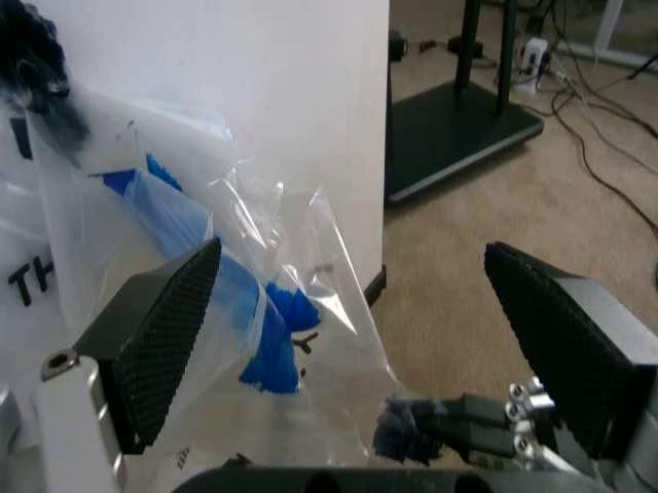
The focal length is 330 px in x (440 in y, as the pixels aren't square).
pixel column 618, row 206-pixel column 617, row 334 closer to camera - pixel column 617, row 334
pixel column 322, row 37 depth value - 482 mm
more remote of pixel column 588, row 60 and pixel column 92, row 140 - pixel column 588, row 60
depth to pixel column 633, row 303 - 796 mm
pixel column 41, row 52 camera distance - 239 mm
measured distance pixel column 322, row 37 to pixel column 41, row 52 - 337 mm
